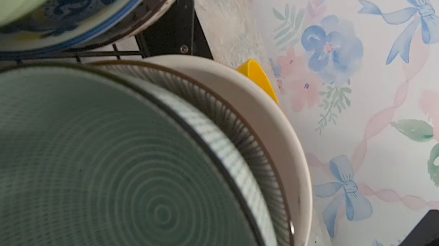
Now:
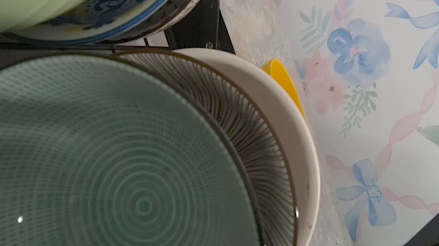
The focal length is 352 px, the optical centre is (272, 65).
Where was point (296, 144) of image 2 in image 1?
[283, 155]
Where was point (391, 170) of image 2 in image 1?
[367, 164]
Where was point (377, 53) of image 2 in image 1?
[350, 49]
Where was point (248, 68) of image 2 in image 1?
[227, 74]
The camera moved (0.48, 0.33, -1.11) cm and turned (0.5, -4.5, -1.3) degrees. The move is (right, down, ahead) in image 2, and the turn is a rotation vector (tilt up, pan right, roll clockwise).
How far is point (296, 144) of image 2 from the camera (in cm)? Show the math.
Same point in image 1: (283, 155)
Lens distortion: small, but non-square pixels can throw off triangulation
Depth by eye ≈ 15.3 cm
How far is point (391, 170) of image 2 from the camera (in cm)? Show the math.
Same point in image 1: (367, 164)
Lens distortion: small, but non-square pixels can throw off triangulation
Depth by eye ≈ 75.5 cm
